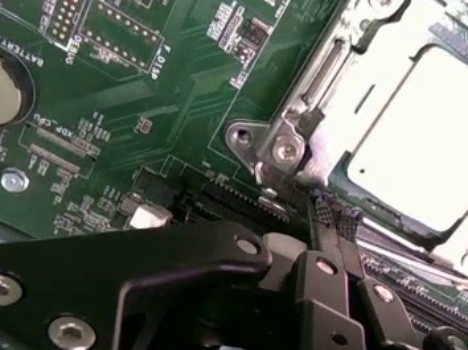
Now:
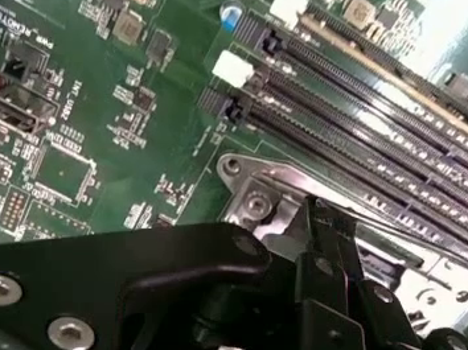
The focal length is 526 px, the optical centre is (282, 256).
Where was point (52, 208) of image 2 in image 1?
[117, 9]
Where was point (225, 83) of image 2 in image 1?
out of view
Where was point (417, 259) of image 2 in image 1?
out of view
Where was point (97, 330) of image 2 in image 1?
on the gripper
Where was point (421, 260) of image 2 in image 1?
out of view
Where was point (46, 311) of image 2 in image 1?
on the gripper
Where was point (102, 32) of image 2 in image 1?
out of view
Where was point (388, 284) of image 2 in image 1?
out of view
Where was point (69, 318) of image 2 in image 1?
on the gripper
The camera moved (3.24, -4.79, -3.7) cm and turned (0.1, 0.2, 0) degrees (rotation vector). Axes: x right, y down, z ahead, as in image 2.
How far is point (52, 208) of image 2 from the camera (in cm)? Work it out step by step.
In image 1: (117, 9)
Lens distortion: small
Without the rotation = (117, 9) rotated by (-0.1, -0.2, 0) degrees = (115, 10)
Disparity in y = 10 − 208 = -198 px
Pixels from centre = 10 − 256 = -246 px
Depth = (focal length × move down − pixels from centre × move ahead) ÷ disparity = (526 × (-4.79) − (-246) × (-3.7)) ÷ (-198) = (-2519.54 − 910.2) ÷ (-198) = -3429.74 ÷ (-198) = 17.3 cm
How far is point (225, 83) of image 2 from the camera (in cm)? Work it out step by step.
In image 1: out of view, so can't triangulate
Estimated depth ≈ 13.7 cm
